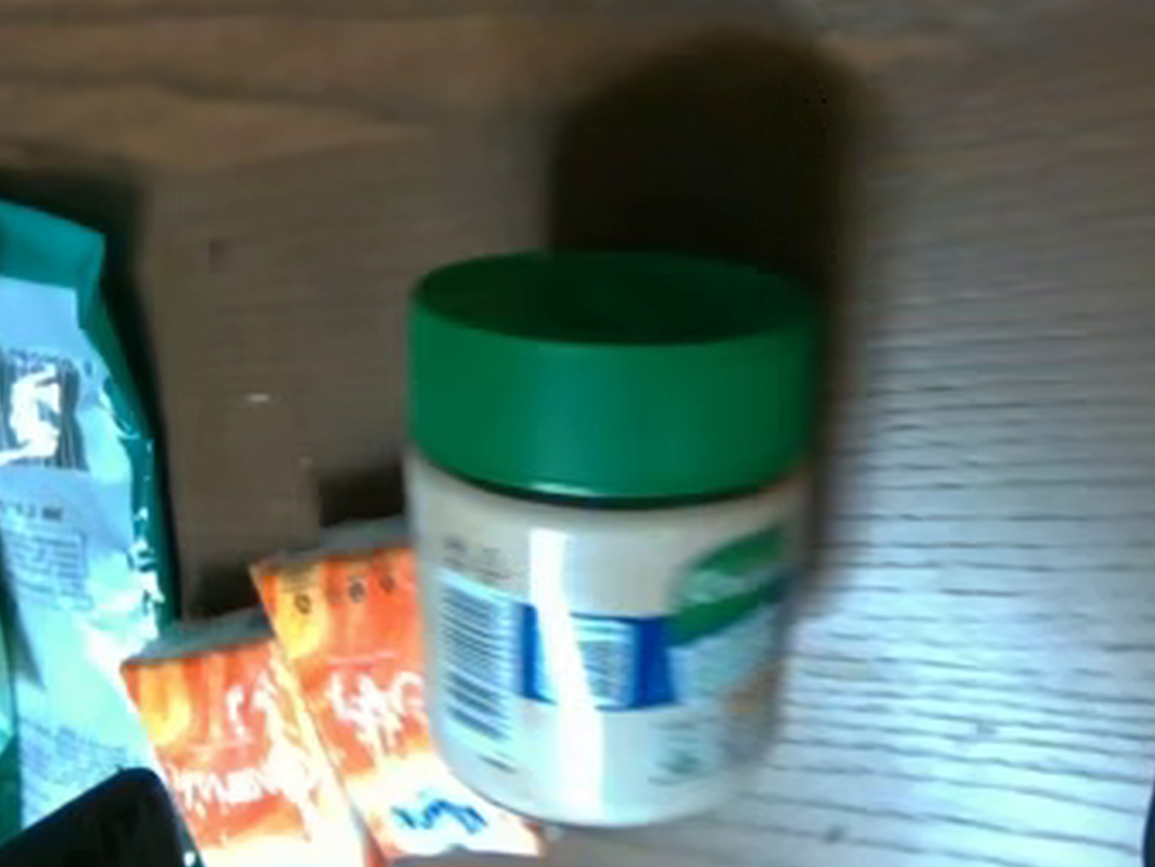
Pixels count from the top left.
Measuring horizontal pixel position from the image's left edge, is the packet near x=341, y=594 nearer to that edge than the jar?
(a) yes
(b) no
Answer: a
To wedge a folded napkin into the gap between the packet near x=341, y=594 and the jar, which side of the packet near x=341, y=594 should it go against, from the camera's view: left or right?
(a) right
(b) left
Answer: a
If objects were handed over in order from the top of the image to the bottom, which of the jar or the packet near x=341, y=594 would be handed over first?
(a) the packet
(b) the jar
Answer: b
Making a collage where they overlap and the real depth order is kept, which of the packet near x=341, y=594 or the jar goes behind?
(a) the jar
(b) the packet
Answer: b
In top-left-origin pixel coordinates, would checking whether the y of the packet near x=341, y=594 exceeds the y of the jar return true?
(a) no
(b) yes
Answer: b
